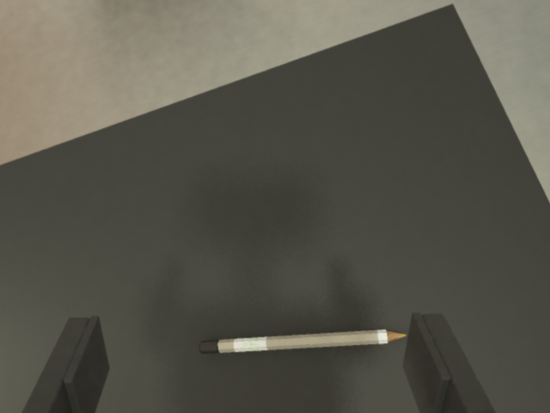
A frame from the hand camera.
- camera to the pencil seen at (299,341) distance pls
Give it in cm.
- Maybe 33.8 cm.
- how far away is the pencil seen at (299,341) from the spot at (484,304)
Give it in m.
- Straight line: 0.127 m.
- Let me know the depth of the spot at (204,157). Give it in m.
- The spot at (204,157) sits about 0.401 m away.
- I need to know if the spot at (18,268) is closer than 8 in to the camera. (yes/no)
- No.
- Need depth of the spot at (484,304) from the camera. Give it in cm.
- That's 33.3 cm.
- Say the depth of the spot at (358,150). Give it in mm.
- That's 378 mm.
